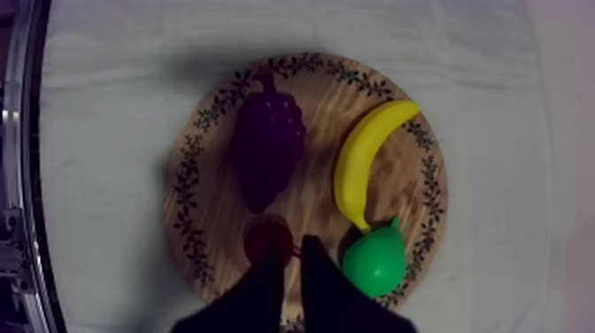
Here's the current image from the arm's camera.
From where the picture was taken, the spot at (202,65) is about 341 mm away.
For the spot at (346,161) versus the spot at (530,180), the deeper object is the spot at (530,180).
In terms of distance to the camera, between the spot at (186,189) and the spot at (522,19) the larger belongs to the spot at (522,19).
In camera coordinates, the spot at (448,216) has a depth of 412 mm.
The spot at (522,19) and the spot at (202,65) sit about 521 mm from each other.
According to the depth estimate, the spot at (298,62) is 359 mm from the camera.
